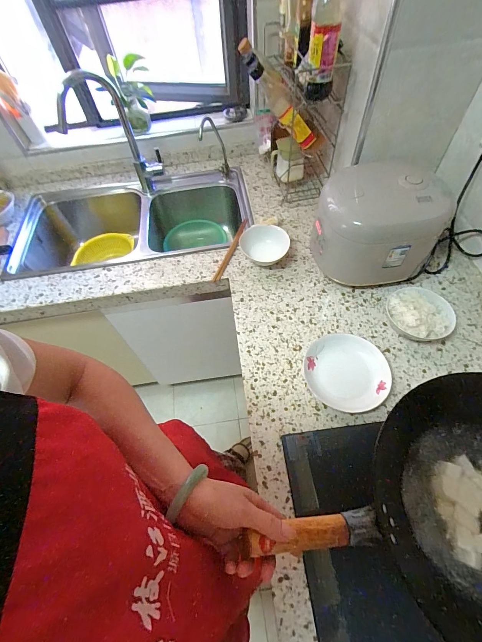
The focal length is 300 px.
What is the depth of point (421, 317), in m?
0.627
